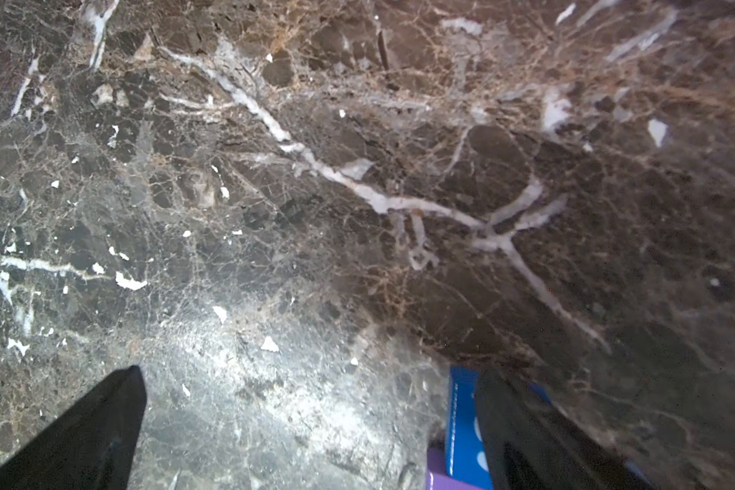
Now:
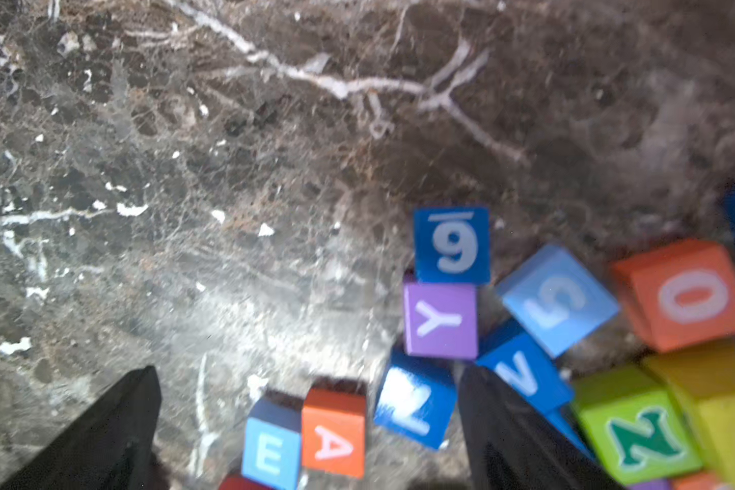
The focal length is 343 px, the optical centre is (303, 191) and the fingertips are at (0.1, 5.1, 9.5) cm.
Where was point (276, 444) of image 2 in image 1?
out of view
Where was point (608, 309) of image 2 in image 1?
out of view
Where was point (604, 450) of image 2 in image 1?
out of view
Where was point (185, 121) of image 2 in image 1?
[203, 201]
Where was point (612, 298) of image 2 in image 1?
out of view
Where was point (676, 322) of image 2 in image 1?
out of view
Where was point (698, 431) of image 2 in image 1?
out of view
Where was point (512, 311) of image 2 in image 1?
out of view
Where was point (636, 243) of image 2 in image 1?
out of view
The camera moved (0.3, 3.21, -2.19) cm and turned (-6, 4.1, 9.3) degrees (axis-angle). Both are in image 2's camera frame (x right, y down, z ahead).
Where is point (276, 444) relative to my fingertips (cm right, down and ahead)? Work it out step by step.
In image 1: out of view, so can't triangulate
Depth by eye ~ 17.3 cm
Right of the camera ~ -1.3 cm
Down from the camera ~ 11.9 cm
From the fingertips = (right, down, depth) - fingertips = (-1.3, 11.9, 17.3) - (0.1, 5.1, 9.5) = (-1.4, 6.8, 7.8) cm
Would closing now pinch that exact spot? no
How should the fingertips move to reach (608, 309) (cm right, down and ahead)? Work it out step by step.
In image 1: out of view, so can't triangulate
Depth by eye ~ 13.3 cm
Right of the camera ~ 11.9 cm
Down from the camera ~ 4.3 cm
From the fingertips = (right, down, depth) - fingertips = (11.9, 4.3, 13.3) - (0.1, 5.1, 9.5) = (11.8, -0.8, 3.8) cm
Would closing now pinch that exact spot? no
